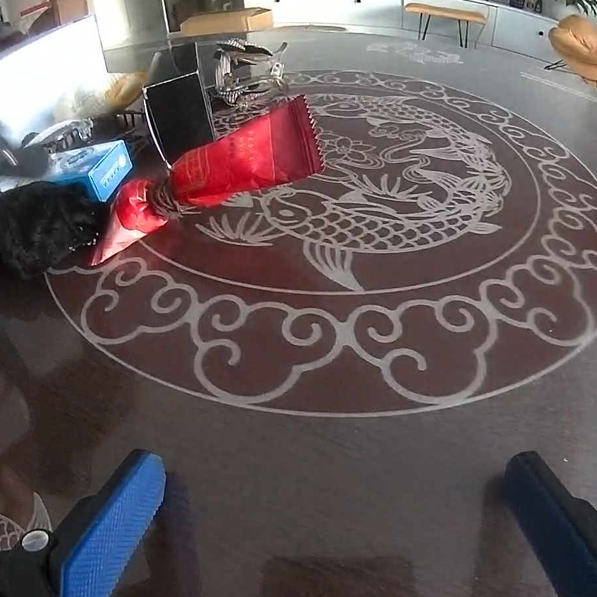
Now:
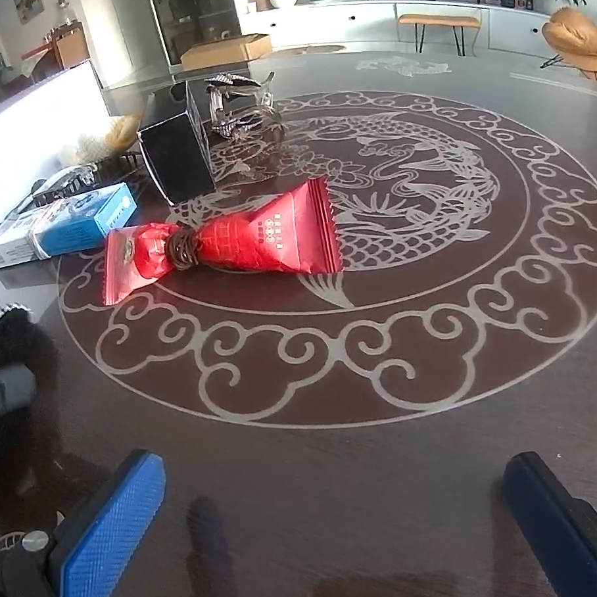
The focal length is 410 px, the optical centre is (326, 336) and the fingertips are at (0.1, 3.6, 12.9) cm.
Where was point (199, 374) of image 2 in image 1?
[195, 349]
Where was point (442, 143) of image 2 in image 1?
[454, 133]
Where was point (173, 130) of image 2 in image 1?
[180, 89]
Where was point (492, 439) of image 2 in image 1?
[501, 438]
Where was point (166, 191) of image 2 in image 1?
[164, 153]
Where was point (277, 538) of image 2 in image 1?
[280, 532]
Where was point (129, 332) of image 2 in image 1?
[119, 299]
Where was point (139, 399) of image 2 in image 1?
[128, 373]
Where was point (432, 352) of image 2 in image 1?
[443, 344]
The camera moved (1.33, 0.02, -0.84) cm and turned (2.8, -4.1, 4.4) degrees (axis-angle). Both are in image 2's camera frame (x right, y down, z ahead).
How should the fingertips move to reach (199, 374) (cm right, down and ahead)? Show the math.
Same point in image 1: (195, 349)
Lens distortion: small
Corrected for the turn = (195, 349) rotated by (-2.8, 4.1, -4.4) degrees = (228, 377)
Disparity in x = 228 - 199 = 29 px
Pixels from centre = 228 - 326 = -98 px
Depth = (focal length · move right - pixels from centre · move ahead) / disparity = (410 · 1.33 - (-98) · (-0.84)) / 29 = (545.3 - 82.32) / 29 = 462.98 / 29 = 16.0 cm
Right of the camera = (x - centre x) · depth / focal length = (199 - 326) · 16.0 / 410 = -5.0 cm
Down from the camera = (y - centre y) · depth / focal length = (374 - 336) · 16.0 / 410 = 1.5 cm
Offset = (right, down, depth) - fingertips = (-5.0, 1.5, 16.0) - (0.1, 3.6, 12.9) = (-5.1, -2.1, 3.1) cm
Is that point where the fingertips would close? no
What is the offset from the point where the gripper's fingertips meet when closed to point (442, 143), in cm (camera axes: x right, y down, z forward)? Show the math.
Same point in image 1: (454, 133)
Lens distortion: significant, but it mostly cancels in the depth
Corrected for the turn = (454, 133) rotated by (-2.8, 4.1, -4.4) degrees = (468, 143)
Disparity in x = 468 - 442 = 26 px
Pixels from centre = 468 - 326 = 142 px
Depth = (focal length · move right - pixels from centre · move ahead) / disparity = (410 · 1.33 - 142 · (-0.84)) / 26 = (545.3 - (-119.28)) / 26 = 664.58 / 26 = 25.6 cm
Right of the camera ≈ 8.1 cm
Down from the camera ≈ -13.6 cm
Offset = (right, down, depth) - fingertips = (8.1, -13.6, 25.6) - (0.1, 3.6, 12.9) = (8.0, -17.2, 12.7) cm
Is that point where the fingertips would close? no
